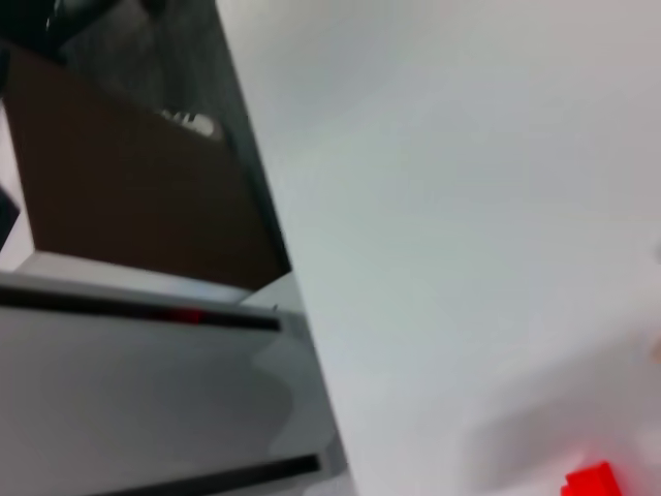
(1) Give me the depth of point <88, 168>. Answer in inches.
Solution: 34.4 in
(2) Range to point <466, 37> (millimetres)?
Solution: 231 mm
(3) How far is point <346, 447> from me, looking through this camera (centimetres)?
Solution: 23.6 cm
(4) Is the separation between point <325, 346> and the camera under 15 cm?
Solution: no
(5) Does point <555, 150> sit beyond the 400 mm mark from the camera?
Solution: no
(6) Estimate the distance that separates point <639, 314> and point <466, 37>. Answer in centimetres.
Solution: 11.5 cm
